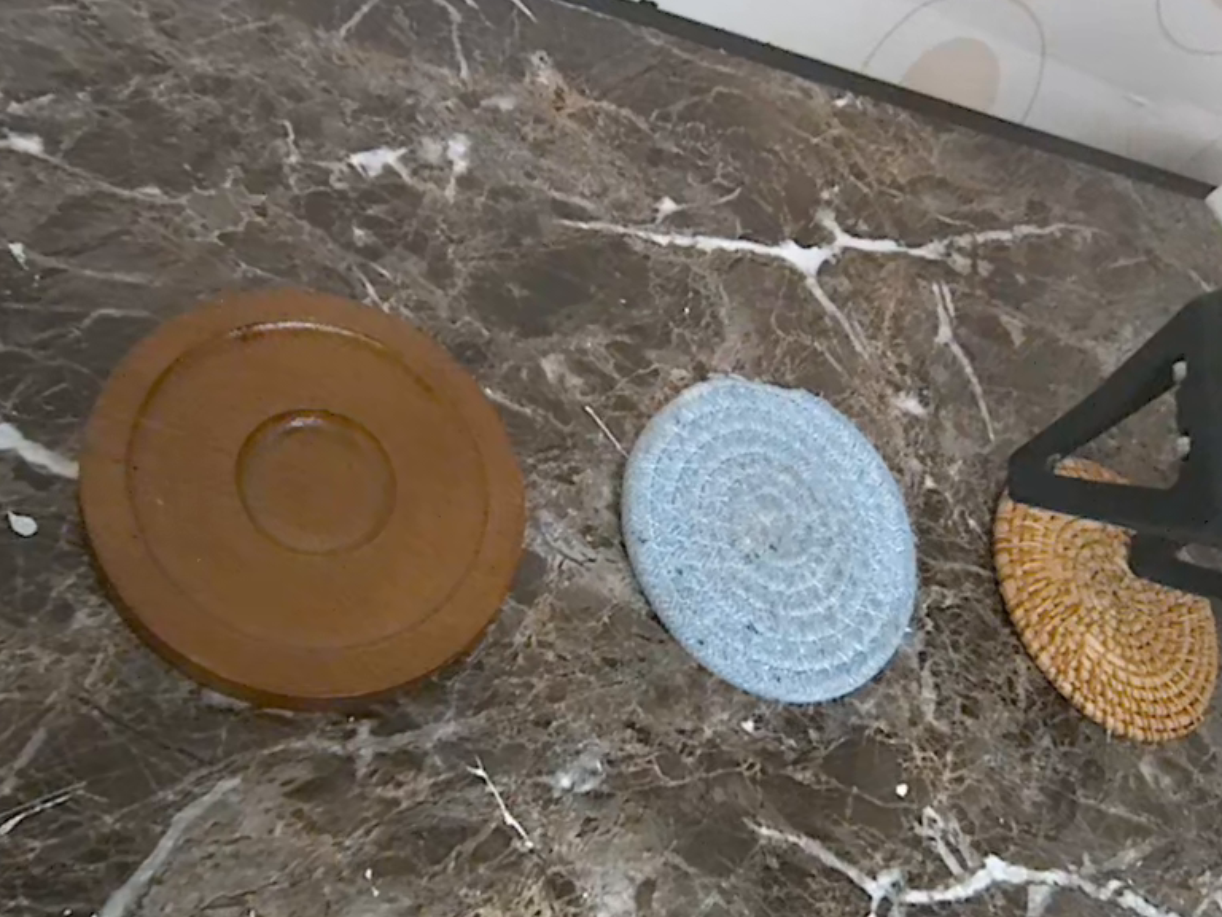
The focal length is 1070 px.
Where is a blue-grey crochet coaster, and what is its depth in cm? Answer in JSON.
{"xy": [764, 511], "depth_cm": 34.1}
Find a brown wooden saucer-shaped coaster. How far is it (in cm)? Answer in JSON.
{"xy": [298, 459], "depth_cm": 27.9}
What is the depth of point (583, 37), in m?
0.41
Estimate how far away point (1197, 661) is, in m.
0.41
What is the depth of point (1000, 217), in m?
0.48
